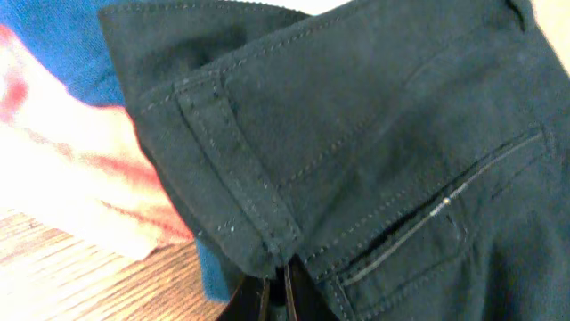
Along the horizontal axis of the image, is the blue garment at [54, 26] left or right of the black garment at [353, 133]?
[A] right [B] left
B
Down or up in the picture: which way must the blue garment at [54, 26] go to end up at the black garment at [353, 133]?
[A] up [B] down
B
